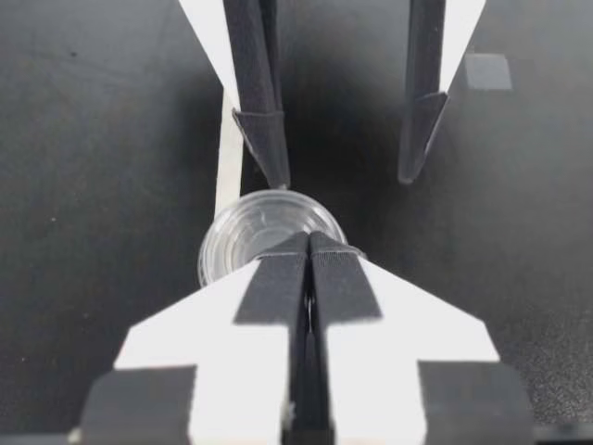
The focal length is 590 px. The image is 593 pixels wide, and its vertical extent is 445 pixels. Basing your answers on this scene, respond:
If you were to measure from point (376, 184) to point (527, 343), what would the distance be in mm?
78

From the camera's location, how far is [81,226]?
214mm

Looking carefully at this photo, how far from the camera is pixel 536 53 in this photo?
254 millimetres

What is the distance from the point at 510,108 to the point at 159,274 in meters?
0.153

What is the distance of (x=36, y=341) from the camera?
19.7cm

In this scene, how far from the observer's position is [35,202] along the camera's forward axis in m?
0.217

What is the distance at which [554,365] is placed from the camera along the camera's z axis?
0.201 metres

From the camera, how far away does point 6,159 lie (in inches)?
8.77

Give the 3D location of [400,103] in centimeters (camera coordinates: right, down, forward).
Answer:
(3.5, -4.7, 24.1)

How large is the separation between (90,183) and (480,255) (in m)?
0.147

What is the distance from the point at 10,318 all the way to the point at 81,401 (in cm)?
3.9

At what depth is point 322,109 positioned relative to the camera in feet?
0.780

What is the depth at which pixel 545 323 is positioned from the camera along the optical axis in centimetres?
20.7

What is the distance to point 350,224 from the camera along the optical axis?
218 mm

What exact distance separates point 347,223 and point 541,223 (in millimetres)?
73

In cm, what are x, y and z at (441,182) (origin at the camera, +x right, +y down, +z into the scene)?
(4.9, -1.4, 22.7)

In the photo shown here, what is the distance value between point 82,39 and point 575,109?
0.679 feet

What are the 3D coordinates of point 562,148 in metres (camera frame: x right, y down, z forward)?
(0.099, -0.028, 0.236)
